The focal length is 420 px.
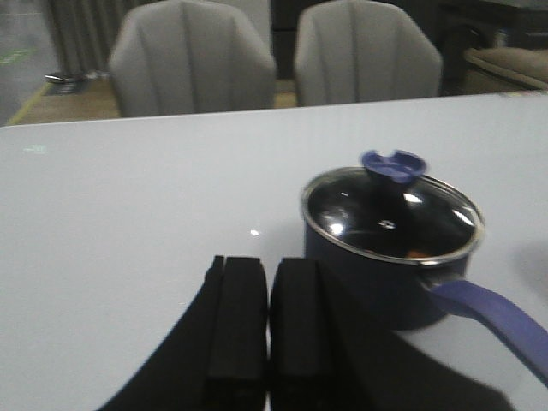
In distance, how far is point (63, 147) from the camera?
2.408 feet

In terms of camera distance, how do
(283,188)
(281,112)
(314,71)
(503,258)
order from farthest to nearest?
(314,71), (281,112), (283,188), (503,258)

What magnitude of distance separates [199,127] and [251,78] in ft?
1.609

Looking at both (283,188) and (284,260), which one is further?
(283,188)

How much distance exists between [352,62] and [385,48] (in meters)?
0.112

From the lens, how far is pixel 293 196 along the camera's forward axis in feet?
1.981

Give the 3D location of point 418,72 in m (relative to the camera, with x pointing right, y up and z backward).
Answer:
(0.451, 0.359, -1.328)

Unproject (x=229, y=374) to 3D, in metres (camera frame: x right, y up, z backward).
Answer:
(-0.008, -0.032, -0.072)

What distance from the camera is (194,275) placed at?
45.7 cm

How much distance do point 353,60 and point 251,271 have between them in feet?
4.494

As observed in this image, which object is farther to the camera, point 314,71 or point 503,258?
point 314,71

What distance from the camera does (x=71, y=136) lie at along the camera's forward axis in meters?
0.776

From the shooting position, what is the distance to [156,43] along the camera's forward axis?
124.4 centimetres

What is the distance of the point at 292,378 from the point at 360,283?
0.995ft

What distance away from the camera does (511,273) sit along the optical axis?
462mm

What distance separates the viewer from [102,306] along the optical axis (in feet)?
1.362

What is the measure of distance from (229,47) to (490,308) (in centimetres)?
115.0

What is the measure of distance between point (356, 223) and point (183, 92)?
1.063 metres

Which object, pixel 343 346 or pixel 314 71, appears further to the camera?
pixel 314 71

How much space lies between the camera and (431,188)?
1.439 feet

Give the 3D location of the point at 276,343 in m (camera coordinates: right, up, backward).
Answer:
(0.000, -0.031, -0.083)

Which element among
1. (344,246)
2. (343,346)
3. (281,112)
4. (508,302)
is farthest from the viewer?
(281,112)

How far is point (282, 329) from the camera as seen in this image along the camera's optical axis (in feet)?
0.280
